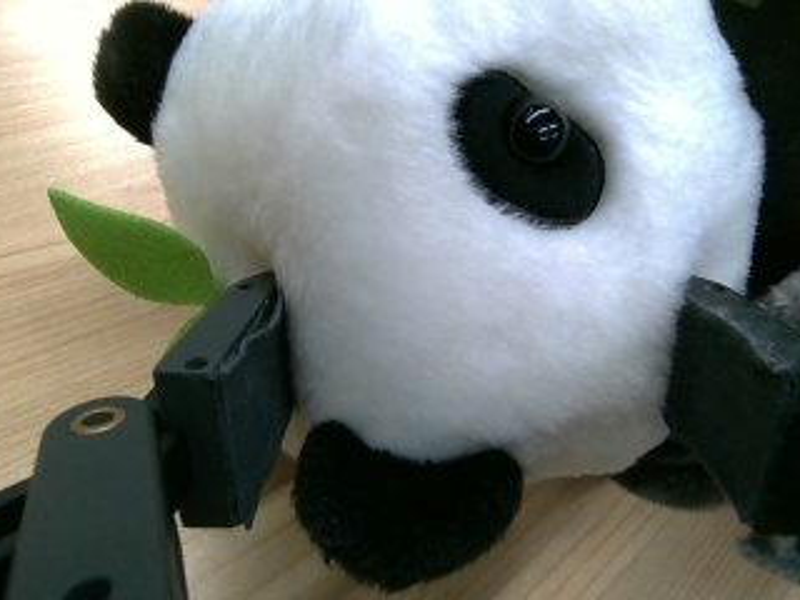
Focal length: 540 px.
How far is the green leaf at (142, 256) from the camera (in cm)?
12.0
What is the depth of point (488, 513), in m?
0.080
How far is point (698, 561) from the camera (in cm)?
14.5
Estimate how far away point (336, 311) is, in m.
0.081
